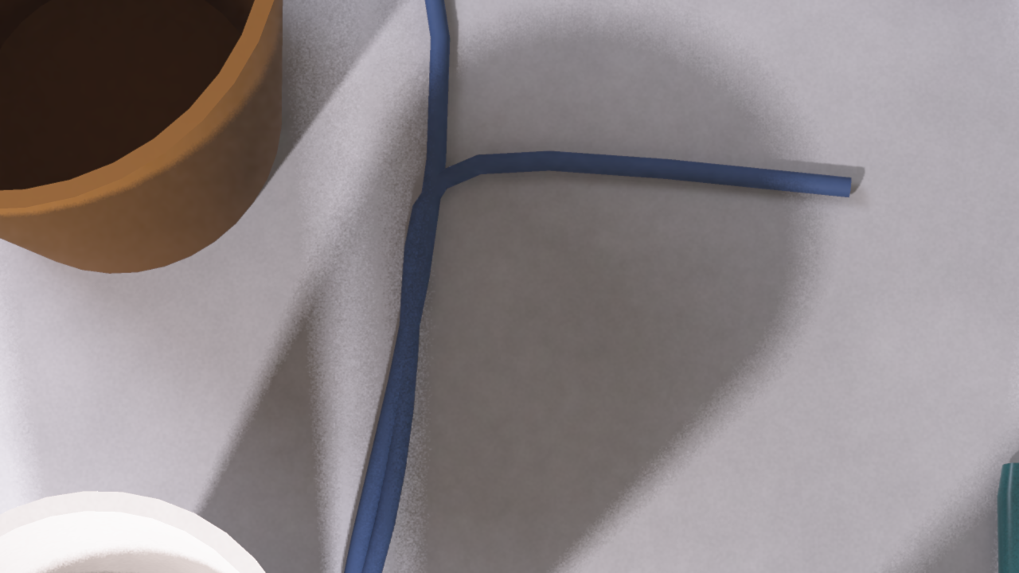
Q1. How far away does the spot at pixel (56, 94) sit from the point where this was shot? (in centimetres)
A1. 48.7 centimetres

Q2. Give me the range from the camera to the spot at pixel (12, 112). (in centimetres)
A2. 48.7 centimetres

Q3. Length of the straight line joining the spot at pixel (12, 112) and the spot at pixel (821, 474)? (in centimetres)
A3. 17.5 centimetres

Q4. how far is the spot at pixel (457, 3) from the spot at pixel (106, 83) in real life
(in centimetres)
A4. 7.2 centimetres

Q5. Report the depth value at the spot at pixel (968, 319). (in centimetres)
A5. 47.2 centimetres

